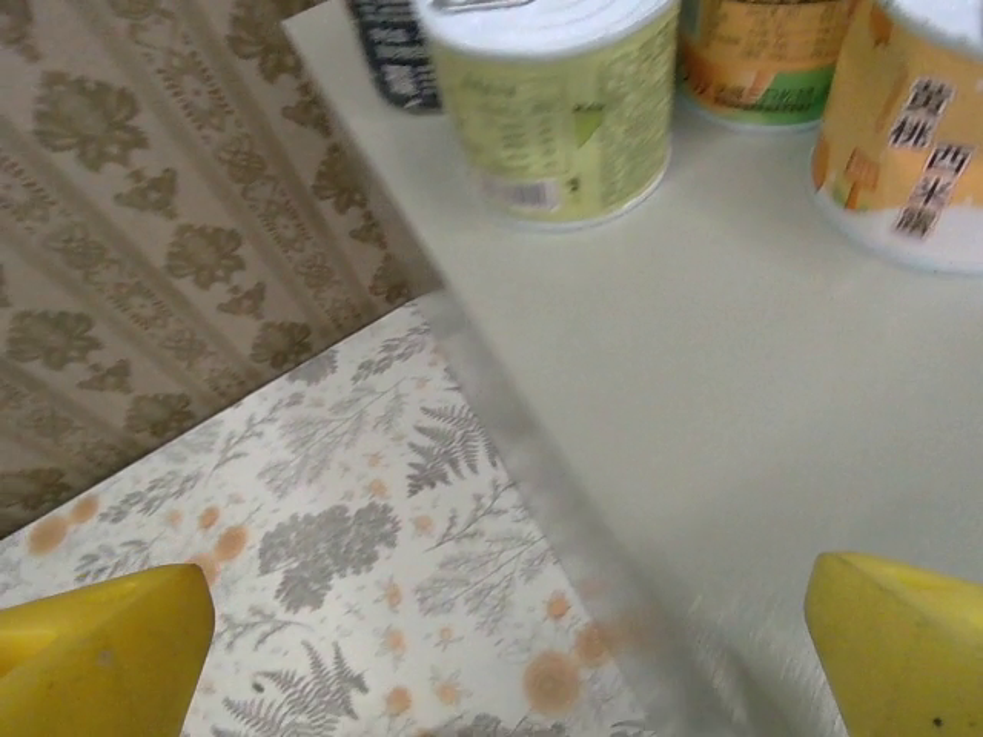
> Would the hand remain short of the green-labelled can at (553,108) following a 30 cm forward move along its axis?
No
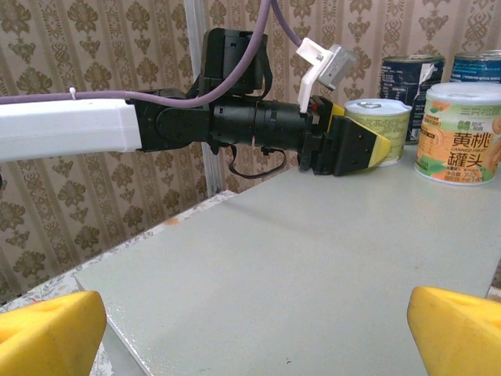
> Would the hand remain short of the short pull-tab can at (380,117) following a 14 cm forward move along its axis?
Yes
